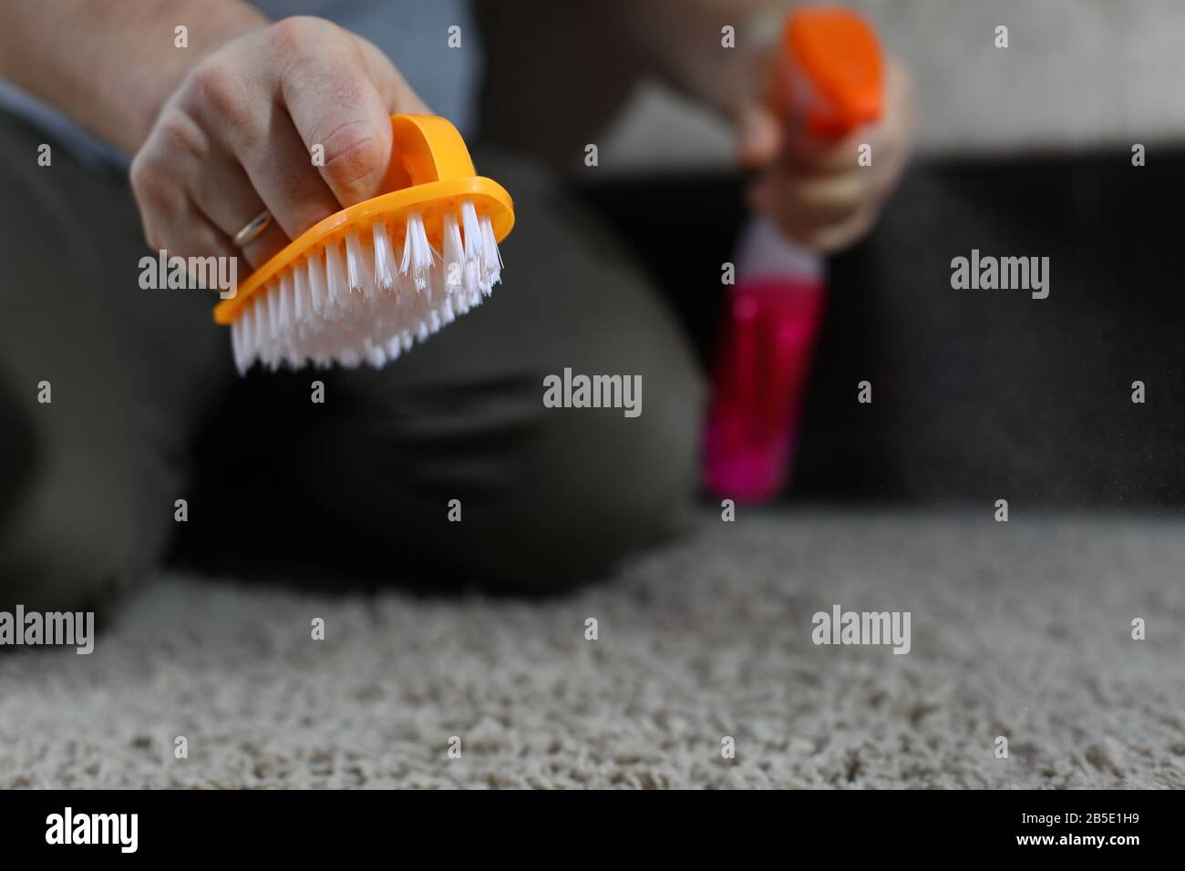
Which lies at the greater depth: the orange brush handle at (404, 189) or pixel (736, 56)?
Pixel (736, 56) is the more distant one.
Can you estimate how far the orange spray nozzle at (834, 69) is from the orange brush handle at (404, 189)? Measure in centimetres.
My estimate is 39.7 centimetres.
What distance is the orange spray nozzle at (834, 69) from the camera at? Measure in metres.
The depth is 0.883 metres.
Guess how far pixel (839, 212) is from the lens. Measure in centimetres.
Approximately 98.7 centimetres.
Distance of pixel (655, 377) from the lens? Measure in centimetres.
94.5 centimetres from the camera.
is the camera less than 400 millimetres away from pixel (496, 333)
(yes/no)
No.
